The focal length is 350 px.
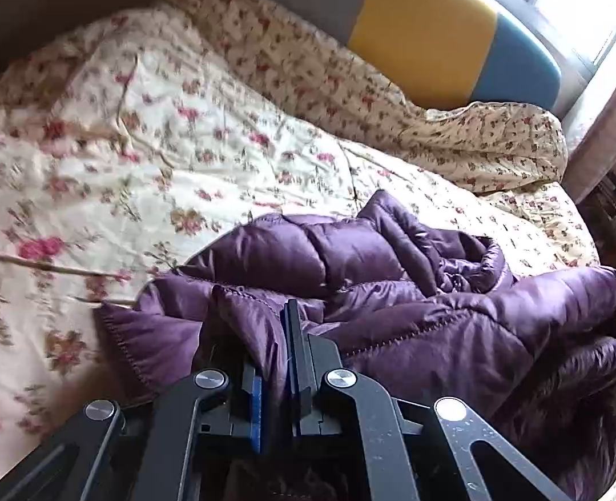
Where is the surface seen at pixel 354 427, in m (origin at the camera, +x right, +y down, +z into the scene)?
(0.011, 0.037, 0.068)

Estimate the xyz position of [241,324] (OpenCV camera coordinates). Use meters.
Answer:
(-0.018, 0.021, 0.094)

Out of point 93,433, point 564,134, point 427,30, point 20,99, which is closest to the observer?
point 93,433

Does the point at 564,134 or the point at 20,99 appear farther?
the point at 564,134

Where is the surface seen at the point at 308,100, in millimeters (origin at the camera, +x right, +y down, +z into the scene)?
(5, -347, 773)

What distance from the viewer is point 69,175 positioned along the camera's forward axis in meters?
0.215

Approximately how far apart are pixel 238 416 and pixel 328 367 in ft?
0.088

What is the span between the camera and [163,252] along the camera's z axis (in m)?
0.224

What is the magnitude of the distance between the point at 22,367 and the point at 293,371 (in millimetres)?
161

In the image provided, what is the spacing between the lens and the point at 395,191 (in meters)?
0.501

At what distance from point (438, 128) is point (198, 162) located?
65.3 cm

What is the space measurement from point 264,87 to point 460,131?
0.531 m

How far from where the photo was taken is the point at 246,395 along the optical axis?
7.9 cm

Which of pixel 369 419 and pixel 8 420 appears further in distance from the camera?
pixel 8 420

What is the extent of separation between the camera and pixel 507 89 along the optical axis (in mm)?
875

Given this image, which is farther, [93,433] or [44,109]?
[44,109]

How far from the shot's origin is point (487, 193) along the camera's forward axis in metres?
0.940

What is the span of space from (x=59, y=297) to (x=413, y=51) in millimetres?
890

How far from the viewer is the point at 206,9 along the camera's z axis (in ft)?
2.012

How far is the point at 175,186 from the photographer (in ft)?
0.876

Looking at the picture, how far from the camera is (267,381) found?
0.087m

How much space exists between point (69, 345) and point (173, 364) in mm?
80

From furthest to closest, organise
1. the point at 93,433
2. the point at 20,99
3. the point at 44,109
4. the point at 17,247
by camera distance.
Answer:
the point at 20,99 > the point at 44,109 > the point at 17,247 > the point at 93,433
